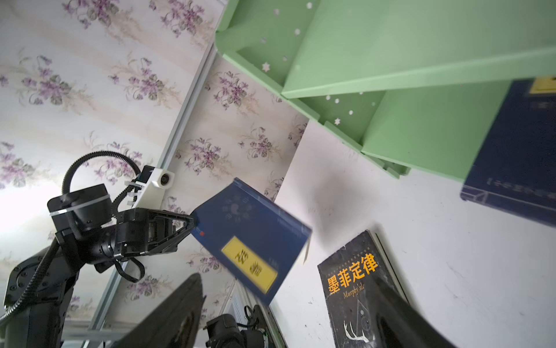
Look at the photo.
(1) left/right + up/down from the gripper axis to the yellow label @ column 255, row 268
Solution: Left: 3.9 centimeters, down: 16.7 centimeters
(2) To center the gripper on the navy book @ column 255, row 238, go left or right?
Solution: Left
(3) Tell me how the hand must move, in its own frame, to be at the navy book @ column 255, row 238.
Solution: Left: 4.3 centimeters, down: 15.2 centimeters, forward: 18.7 centimeters
